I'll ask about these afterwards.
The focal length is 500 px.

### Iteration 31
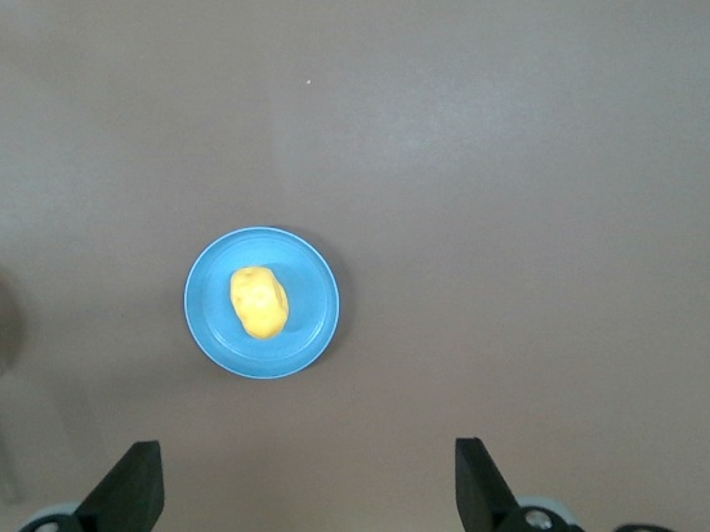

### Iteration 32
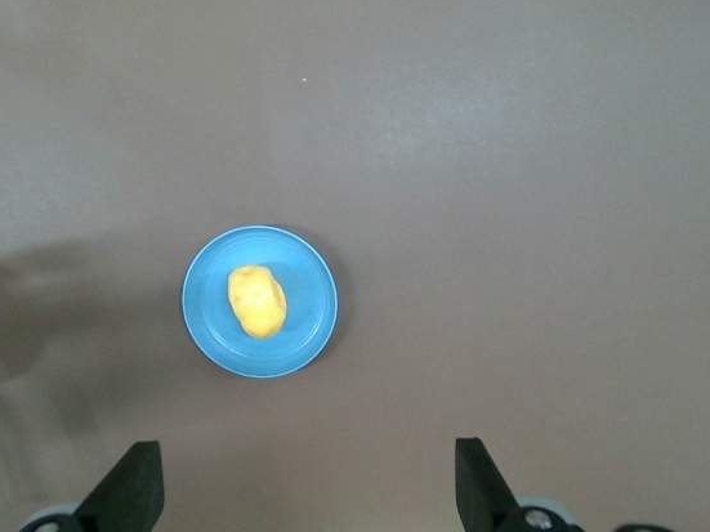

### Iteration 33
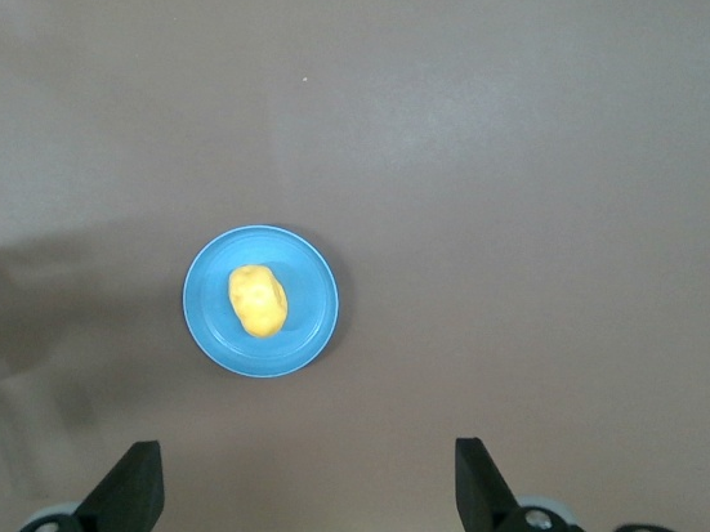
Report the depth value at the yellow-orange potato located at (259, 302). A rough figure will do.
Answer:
About 584mm
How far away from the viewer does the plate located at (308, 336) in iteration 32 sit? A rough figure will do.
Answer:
About 641mm
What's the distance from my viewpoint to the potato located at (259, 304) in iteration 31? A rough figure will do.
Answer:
About 586mm
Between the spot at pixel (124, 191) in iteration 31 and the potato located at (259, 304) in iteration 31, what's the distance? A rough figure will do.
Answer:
About 235mm
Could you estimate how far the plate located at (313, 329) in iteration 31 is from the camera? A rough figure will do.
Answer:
About 641mm
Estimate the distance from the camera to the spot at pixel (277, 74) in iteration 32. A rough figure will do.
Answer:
About 604mm
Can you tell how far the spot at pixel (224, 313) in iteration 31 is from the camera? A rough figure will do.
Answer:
About 643mm
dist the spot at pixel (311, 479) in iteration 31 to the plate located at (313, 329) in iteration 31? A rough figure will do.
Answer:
About 220mm
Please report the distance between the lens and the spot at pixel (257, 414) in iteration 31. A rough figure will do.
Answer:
About 673mm
